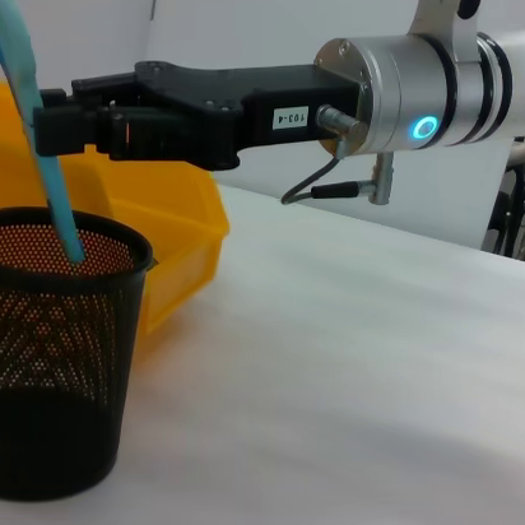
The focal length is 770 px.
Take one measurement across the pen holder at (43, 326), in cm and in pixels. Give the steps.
Actual size ≈ 12.1 cm
Opposite edges: (41, 500), (54, 230)
Size in pixels = sqrt((54 - 41)^2 + (500 - 230)^2) = 270 px
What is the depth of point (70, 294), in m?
0.301
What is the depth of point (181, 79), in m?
0.325
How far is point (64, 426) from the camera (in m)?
0.322
